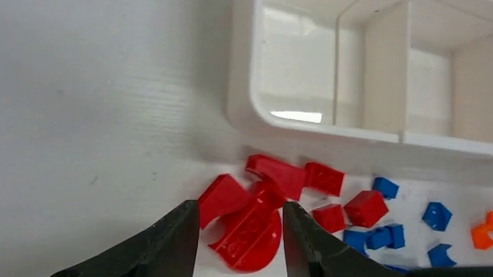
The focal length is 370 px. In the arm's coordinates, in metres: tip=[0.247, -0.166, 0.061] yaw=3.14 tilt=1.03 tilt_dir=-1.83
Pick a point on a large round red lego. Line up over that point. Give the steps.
Large round red lego: at (250, 236)
Where the gripper would land: (215, 207)
Gap right in the image: about 0.020 m
Gap up in the image: about -0.016 m
Image right, in the arm's axes = (cos(yaw), sin(yaw)) = (cos(3.14), sin(3.14)) = (-1.000, 0.002)
Image up, in the arm's axes = (-sin(yaw), cos(yaw)) = (-0.002, -1.000)
Move = gap right * image right + gap up * image up = 0.020 * (-1.000, 0.002) + (-0.016) * (-0.002, -1.000) = (-0.020, 0.016) m
Target = tip + move = (0.247, -0.166) + (-0.020, 0.016) = (0.227, -0.150) m
Distance to move = sqrt((-0.020)^2 + 0.016^2) = 0.026 m
Lined up before the move (within 0.02 m)? 0.026 >= 0.02, so no
